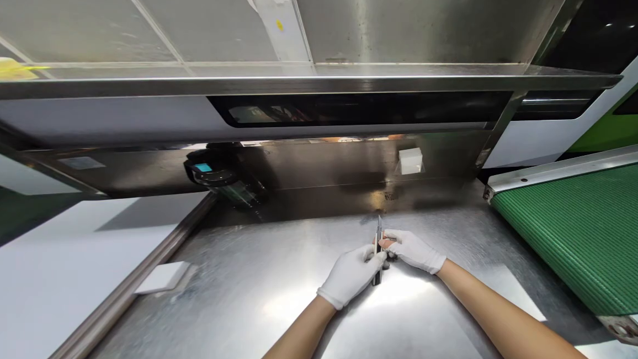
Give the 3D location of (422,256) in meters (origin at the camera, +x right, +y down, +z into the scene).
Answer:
(0.179, 0.187, 0.280)

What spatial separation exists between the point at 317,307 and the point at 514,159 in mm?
742

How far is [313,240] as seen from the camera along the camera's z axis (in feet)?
1.543

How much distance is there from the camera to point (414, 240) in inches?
12.32

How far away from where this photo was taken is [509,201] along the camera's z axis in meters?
0.302

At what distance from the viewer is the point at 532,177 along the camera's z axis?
0.292m

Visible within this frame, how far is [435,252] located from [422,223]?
13.6 cm

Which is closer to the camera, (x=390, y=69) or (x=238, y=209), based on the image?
(x=390, y=69)

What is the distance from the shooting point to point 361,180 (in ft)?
2.912

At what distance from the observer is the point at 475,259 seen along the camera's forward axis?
11.53 inches

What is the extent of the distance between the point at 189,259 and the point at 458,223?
2.119 ft

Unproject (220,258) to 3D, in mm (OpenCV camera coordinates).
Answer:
(-208, 239, 513)

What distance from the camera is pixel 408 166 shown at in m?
0.463

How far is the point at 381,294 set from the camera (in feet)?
1.016

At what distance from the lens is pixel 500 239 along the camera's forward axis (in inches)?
11.98

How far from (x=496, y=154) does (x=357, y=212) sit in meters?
0.645

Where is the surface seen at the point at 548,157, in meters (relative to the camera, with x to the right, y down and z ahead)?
(0.802, -0.112, 0.410)

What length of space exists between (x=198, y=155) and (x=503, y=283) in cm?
72.1

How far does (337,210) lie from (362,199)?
0.133 m
